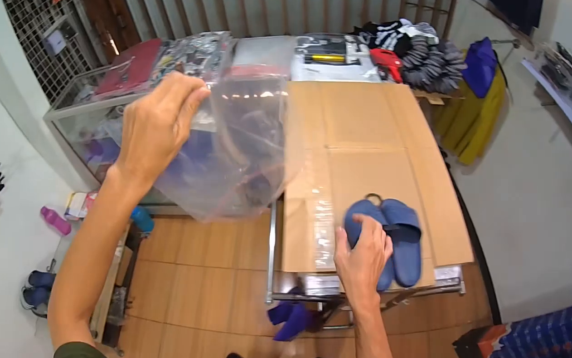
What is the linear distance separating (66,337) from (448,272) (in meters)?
0.779

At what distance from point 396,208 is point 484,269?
53.69 inches

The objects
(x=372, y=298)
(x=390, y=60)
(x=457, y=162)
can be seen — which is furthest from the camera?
(x=457, y=162)

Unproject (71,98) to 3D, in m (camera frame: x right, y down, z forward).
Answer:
(-1.205, -0.491, 1.196)

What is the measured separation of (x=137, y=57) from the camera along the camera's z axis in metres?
1.011

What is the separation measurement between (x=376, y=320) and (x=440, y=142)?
5.538 feet

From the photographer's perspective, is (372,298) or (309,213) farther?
(309,213)

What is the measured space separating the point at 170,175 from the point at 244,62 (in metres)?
0.744

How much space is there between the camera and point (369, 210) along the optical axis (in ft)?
2.127

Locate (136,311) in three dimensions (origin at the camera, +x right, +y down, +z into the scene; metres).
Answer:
(-0.909, 0.813, 1.393)

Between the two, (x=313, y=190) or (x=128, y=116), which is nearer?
(x=128, y=116)

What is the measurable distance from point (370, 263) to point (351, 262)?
0.032 meters

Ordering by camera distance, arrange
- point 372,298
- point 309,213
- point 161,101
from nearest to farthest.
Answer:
1. point 161,101
2. point 372,298
3. point 309,213

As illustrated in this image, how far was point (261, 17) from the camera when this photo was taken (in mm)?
1919

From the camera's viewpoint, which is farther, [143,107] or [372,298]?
[372,298]

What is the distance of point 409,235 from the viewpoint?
0.595m

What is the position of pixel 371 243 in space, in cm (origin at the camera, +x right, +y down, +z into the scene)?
(14.3, 10.5, 43.8)

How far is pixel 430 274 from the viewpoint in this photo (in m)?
0.583

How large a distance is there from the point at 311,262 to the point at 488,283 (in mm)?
1527

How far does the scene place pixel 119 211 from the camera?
0.929 feet

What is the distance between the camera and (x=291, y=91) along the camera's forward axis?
978 millimetres

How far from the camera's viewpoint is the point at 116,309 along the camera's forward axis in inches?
49.53

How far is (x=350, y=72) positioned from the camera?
1080 millimetres
